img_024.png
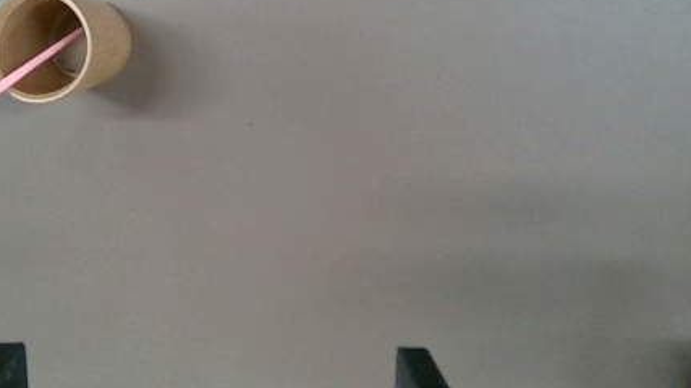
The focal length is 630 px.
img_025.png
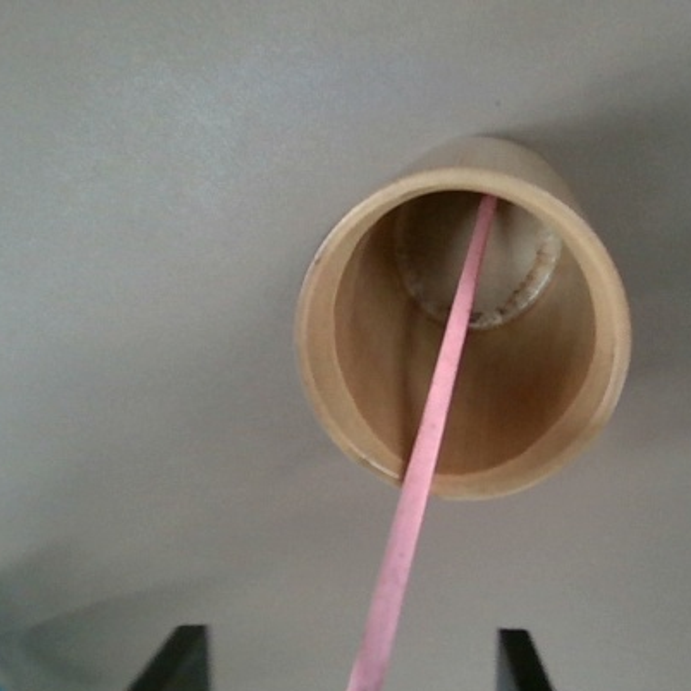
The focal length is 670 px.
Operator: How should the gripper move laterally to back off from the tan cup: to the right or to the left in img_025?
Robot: left
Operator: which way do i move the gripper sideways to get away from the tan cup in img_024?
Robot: right
